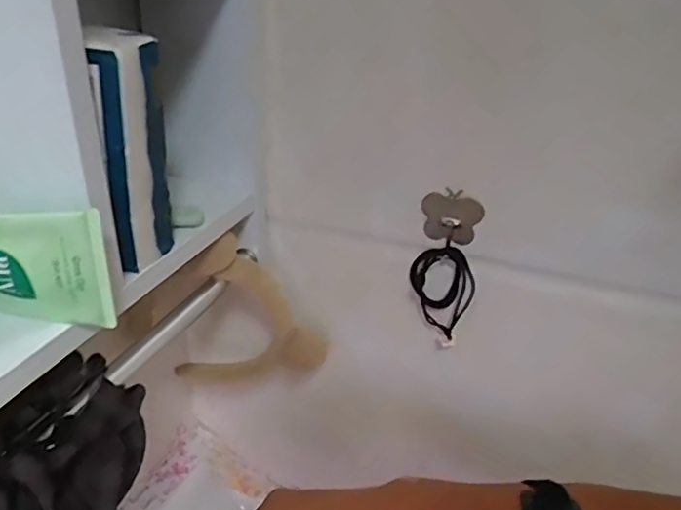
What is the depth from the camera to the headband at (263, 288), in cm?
52.3
